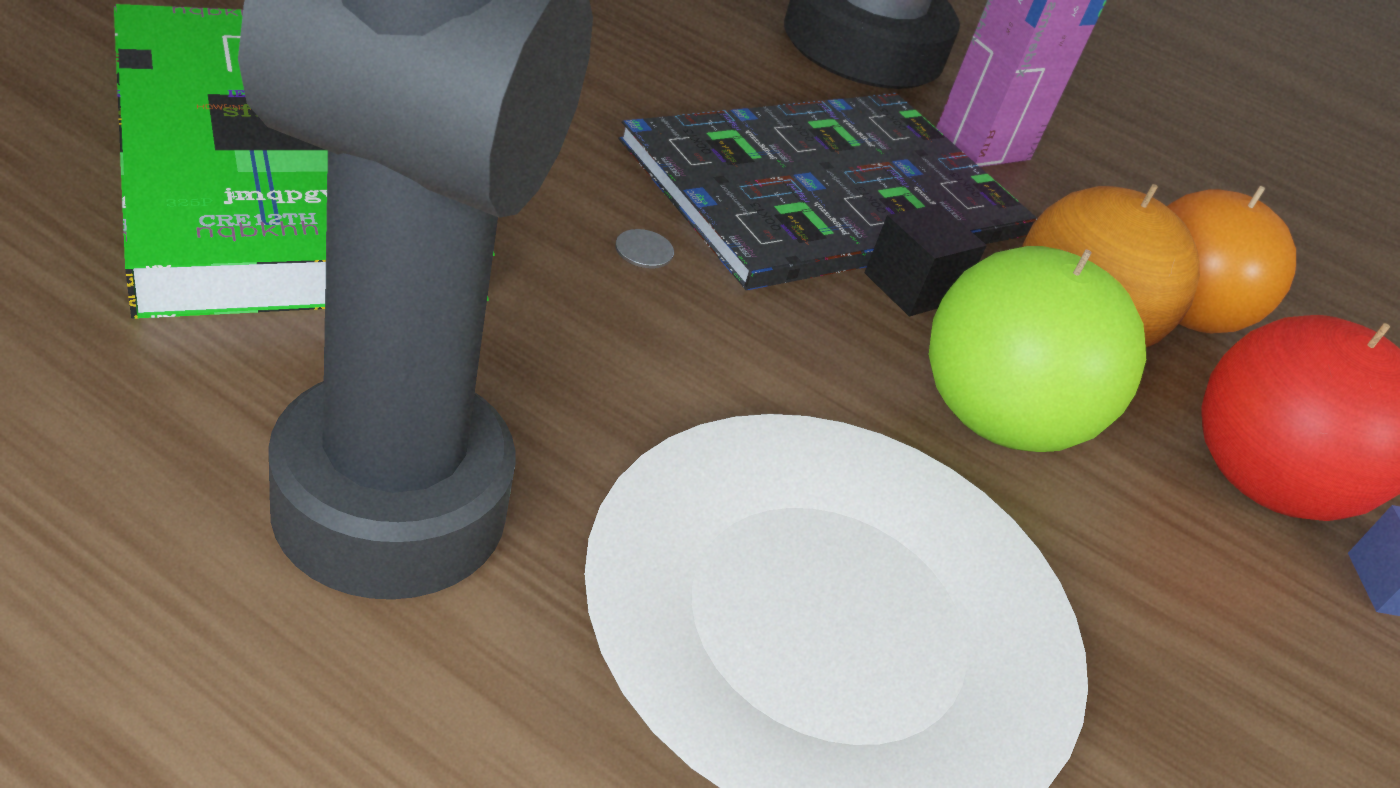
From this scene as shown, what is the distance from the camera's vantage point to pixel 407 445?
335 mm

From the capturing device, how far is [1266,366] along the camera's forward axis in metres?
0.45

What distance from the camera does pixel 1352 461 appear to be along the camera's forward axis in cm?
43.8

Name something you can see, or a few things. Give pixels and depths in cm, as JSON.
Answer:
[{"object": "cube", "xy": [922, 257], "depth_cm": 51.5}, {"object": "coin", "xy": [644, 248], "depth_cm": 51.9}]

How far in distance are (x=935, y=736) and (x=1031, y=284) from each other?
170 mm

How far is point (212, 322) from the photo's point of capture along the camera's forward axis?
43.0 cm

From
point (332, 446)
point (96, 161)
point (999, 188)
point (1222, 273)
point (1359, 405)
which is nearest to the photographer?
point (332, 446)

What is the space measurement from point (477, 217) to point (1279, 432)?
1.043 feet

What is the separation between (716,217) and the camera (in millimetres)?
535

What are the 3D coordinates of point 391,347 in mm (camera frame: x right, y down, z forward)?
(-80, -12, 309)

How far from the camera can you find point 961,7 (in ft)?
2.65

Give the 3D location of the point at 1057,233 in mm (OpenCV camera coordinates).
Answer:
(153, -68, 506)

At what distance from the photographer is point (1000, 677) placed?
381 mm

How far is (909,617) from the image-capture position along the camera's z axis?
397 mm

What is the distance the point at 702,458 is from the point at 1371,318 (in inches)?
16.22

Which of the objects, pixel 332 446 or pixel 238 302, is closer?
pixel 332 446

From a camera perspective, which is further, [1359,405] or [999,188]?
[999,188]

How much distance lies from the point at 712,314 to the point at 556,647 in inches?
7.22
